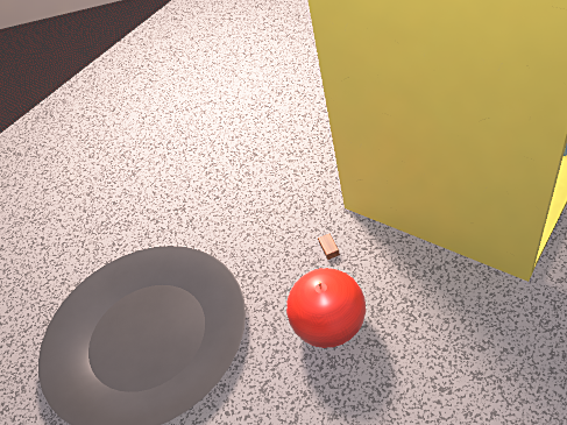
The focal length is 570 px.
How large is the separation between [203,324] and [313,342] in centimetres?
14.7

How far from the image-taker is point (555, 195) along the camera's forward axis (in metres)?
0.664

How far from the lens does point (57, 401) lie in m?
0.620

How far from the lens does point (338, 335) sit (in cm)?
56.4

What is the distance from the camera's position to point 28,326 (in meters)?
0.711

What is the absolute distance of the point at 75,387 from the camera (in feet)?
2.072

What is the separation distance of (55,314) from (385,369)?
0.392 metres

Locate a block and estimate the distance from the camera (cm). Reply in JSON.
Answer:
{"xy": [328, 246], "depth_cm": 68.4}

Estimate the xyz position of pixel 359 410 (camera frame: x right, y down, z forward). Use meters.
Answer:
(0.076, 0.199, 0.558)

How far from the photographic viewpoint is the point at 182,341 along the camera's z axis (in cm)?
64.8

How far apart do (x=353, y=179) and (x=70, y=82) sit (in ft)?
2.002

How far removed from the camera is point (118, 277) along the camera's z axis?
71.8 centimetres

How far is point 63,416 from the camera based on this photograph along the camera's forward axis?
23.84 inches

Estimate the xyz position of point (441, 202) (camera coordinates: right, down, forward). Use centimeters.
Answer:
(17.3, -1.2, 60.3)

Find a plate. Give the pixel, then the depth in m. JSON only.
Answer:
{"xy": [141, 340], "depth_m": 0.661}
